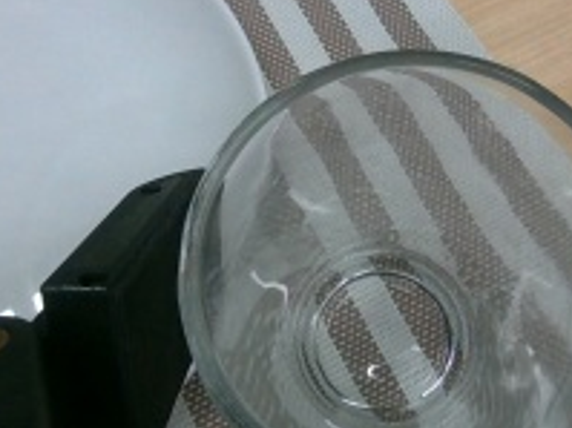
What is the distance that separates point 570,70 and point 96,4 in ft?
0.547

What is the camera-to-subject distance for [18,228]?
0.676 ft

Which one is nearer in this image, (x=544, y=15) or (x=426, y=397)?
(x=426, y=397)

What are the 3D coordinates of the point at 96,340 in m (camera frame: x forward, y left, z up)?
(0.075, 0.021, -0.014)

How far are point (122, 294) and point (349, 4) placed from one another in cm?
17.6

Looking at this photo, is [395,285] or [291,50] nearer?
[395,285]

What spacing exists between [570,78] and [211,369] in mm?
182

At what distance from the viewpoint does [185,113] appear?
0.207m

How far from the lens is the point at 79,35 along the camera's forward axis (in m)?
0.222

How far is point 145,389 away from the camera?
0.262 ft

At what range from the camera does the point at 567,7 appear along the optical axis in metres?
0.214

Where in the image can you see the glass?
[415,282]

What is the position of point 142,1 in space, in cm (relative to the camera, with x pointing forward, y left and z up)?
(21.7, 4.9, 7.3)

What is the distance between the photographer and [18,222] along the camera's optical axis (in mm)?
206

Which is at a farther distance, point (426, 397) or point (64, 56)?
point (64, 56)

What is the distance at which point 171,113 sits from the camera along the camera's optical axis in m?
0.208

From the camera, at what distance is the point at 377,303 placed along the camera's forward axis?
7.25 inches
